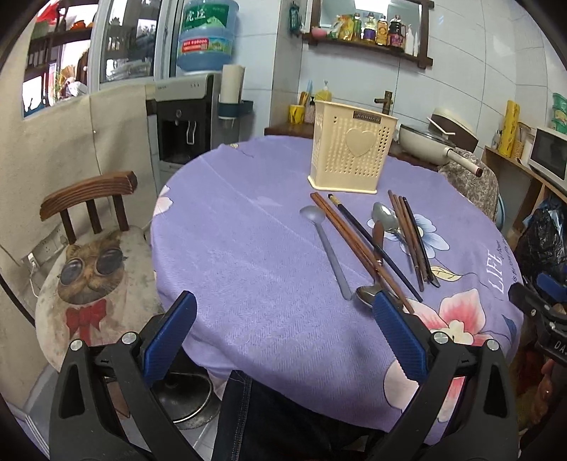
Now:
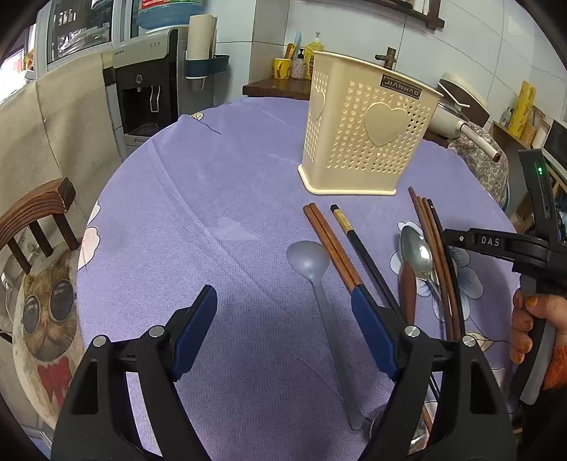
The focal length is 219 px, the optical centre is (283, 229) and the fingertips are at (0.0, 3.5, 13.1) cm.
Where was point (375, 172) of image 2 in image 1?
[357, 175]
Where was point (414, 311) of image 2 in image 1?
[382, 244]
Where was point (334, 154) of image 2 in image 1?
[328, 162]
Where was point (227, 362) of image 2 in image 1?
[263, 252]
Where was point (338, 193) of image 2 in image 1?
[334, 190]
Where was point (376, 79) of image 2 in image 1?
[350, 114]
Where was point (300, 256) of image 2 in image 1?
[308, 212]
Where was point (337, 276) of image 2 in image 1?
[330, 223]
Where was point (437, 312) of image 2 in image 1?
[404, 249]
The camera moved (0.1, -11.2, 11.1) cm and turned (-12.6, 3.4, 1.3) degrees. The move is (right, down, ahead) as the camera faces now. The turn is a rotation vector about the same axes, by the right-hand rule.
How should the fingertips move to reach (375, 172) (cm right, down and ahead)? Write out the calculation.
In image 1: (357, 175)
Lens distortion: small
Corrected for the turn = (357, 175) rotated by (12.6, -3.4, -1.3) degrees = (346, 120)
Disparity in y = 120 - 172 = -52 px
Pixels from centre = 120 - 229 = -109 px
Depth = (focal length * move down - pixels from centre * move ahead) / disparity = (219 * (-11.2) - (-109) * 11.1) / (-52) = (-2452.8 - (-1209.9)) / (-52) = -1242.9 / (-52) = 23.9 cm
Right of the camera: about 10.9 cm
Down from the camera: about -6.8 cm
Offset = (right, down, depth) - fingertips = (10.9, -6.8, 23.9) - (0.0, 3.5, 13.1) = (10.9, -10.3, 10.8) cm
Would closing now pinch that exact spot? no
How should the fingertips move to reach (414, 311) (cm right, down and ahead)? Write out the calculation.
In image 1: (382, 244)
Lens distortion: too large to triangulate
Estimated depth: about 14.5 cm
Right of the camera: about 10.6 cm
Down from the camera: about 6.7 cm
Offset = (right, down, depth) - fingertips = (10.6, 6.7, 14.5) - (0.0, 3.5, 13.1) = (10.6, 3.2, 1.4) cm
Would closing now pinch that exact spot? no
